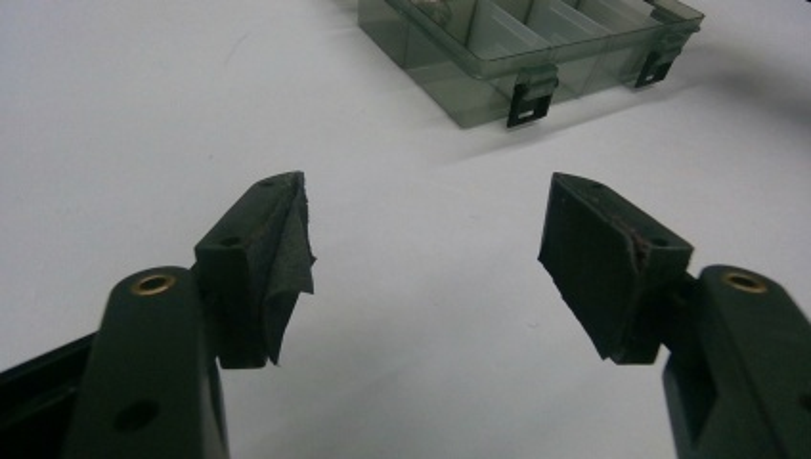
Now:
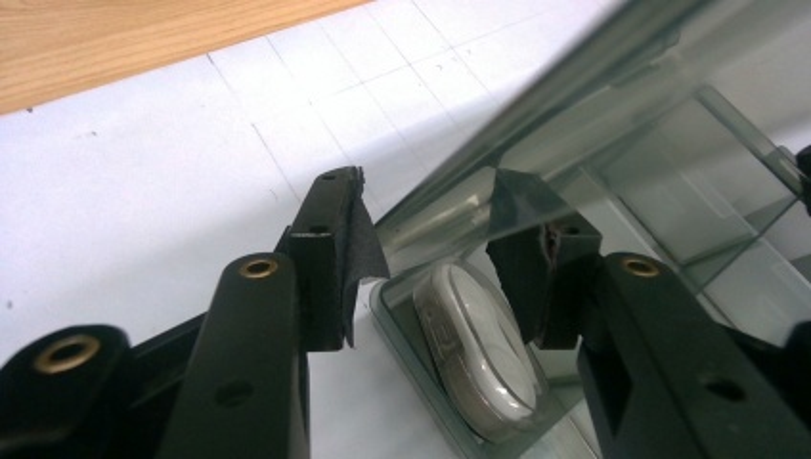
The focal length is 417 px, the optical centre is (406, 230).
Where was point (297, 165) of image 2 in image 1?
out of view
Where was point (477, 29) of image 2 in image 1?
out of view
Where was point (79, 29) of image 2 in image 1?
out of view
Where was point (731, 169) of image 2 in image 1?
out of view
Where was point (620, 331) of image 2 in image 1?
on the gripper
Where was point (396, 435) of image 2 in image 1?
[368, 63]
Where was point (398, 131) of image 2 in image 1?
out of view
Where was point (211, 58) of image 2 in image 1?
out of view
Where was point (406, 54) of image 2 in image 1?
out of view
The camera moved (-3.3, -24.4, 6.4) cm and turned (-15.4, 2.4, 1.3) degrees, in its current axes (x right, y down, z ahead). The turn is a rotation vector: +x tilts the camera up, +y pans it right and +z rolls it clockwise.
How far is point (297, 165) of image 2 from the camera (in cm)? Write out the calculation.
Match in image 1: out of view, so can't triangulate
Depth by eye ≈ 19.4 cm
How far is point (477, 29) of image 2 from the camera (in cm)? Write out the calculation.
Match in image 1: out of view, so can't triangulate
Depth by eye ≈ 25.2 cm
